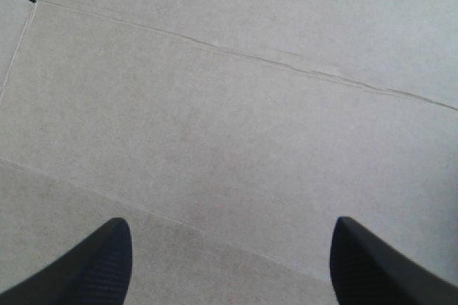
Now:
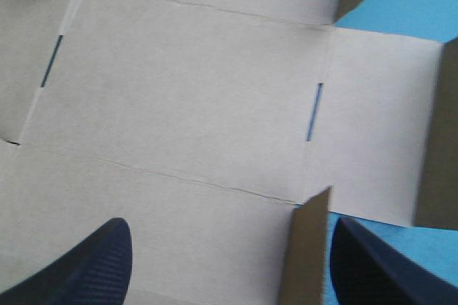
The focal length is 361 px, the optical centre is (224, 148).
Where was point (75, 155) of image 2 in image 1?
[121, 18]
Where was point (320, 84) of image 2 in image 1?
out of view
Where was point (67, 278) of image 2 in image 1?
on the gripper
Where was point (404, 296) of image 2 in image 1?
on the gripper
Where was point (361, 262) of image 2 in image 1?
on the gripper
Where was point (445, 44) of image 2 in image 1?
out of view
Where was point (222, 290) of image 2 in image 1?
hidden
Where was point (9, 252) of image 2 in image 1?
[36, 168]
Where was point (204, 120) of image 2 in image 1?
out of view
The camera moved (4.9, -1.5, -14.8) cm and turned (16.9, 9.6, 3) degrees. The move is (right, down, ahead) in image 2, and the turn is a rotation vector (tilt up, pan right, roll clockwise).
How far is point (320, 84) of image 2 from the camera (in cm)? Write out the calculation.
In image 1: out of view, so can't triangulate
Estimated depth ≈ 36.3 cm
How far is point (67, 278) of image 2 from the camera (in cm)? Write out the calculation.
In image 1: it moves with the camera, so can't triangulate
Estimated depth ≈ 8.3 cm
